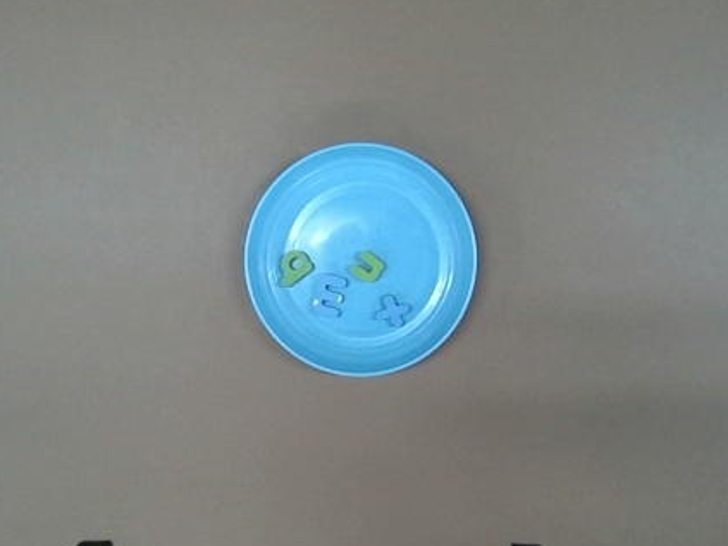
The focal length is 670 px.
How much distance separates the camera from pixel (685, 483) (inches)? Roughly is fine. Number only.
24

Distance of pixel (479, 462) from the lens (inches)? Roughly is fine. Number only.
24

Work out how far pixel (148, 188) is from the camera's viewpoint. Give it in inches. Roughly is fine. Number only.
24

